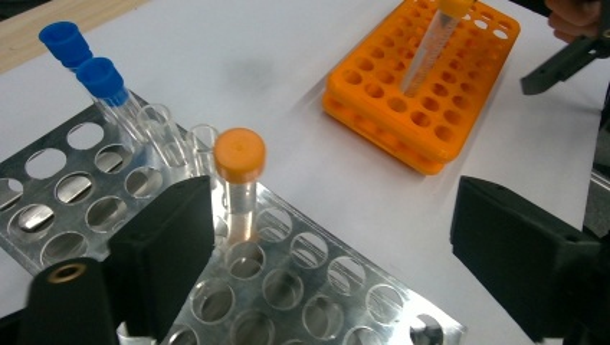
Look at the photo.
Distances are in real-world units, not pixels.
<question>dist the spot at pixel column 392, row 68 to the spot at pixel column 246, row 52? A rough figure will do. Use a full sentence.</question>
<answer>As the crow flies, the spot at pixel column 392, row 68 to the spot at pixel column 246, row 52 is 153 millimetres.</answer>
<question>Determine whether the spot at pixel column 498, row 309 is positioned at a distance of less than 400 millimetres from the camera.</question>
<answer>Yes.</answer>
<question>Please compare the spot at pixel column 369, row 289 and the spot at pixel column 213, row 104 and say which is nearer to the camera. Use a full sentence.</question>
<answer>Comparing the spot at pixel column 369, row 289 and the spot at pixel column 213, row 104, the smaller distance from the camera belongs to the spot at pixel column 369, row 289.</answer>
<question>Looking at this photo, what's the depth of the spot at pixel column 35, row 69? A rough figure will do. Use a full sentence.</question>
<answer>From the viewpoint of this photo, the spot at pixel column 35, row 69 is 284 millimetres away.</answer>
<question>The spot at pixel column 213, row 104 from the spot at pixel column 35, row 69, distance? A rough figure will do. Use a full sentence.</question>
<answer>The spot at pixel column 213, row 104 and the spot at pixel column 35, row 69 are 164 millimetres apart.</answer>
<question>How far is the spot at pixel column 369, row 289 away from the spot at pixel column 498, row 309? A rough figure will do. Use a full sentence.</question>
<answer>The real-world distance between the spot at pixel column 369, row 289 and the spot at pixel column 498, row 309 is approximately 147 millimetres.</answer>
